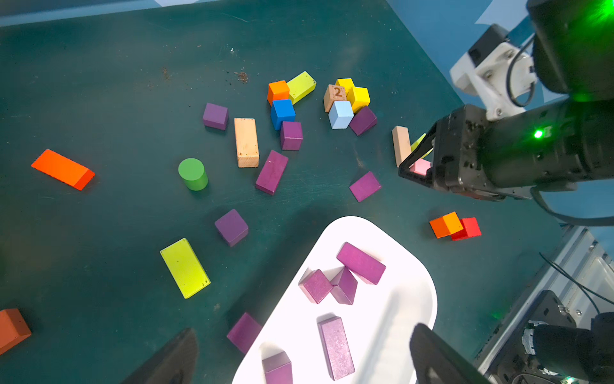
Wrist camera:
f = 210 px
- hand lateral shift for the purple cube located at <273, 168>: 0.042 meters to the left.
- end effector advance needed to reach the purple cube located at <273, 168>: 0.237 meters.
